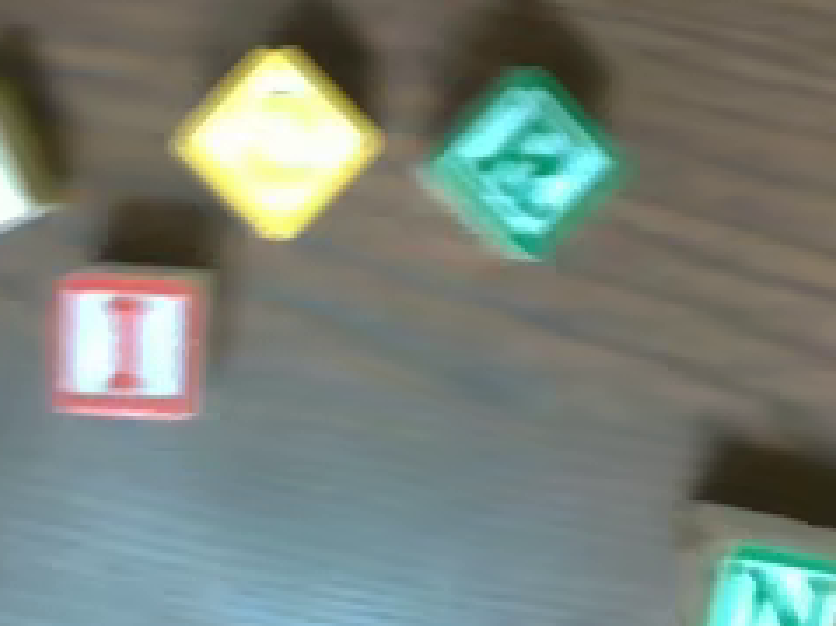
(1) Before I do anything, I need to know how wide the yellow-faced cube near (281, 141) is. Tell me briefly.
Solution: Best guess: 1.3 in.
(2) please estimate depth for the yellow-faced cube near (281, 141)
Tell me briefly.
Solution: Roughly 9.4 in.
